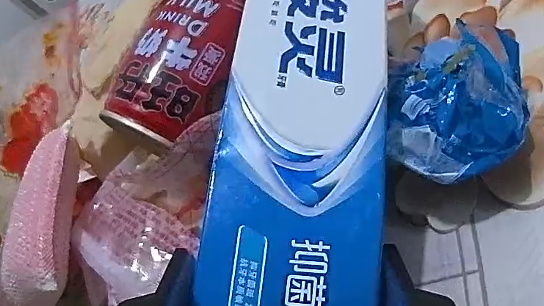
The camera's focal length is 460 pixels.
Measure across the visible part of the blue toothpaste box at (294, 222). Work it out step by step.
Physical size ≈ 5.0 cm
Edge pixels: (205, 213), (381, 232)
Size in the image = √((381 - 205)² + (232 - 213)²) = 177 px
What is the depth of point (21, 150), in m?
0.227
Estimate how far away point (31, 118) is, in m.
0.235
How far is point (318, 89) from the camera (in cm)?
14.3
